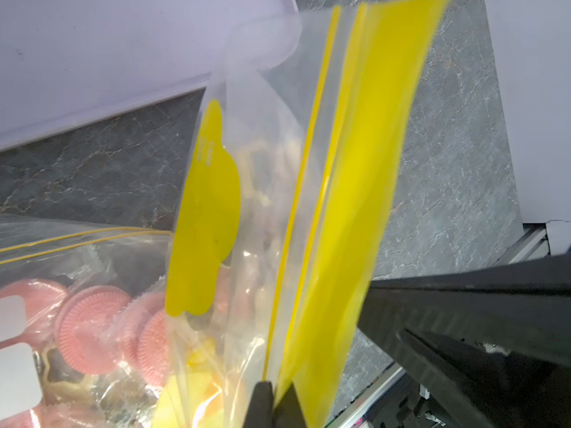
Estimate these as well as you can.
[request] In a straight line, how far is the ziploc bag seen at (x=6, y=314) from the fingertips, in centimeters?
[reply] 14.9 cm
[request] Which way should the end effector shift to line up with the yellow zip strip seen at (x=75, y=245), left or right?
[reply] Left
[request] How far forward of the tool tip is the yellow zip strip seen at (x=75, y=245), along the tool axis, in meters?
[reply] 0.093 m
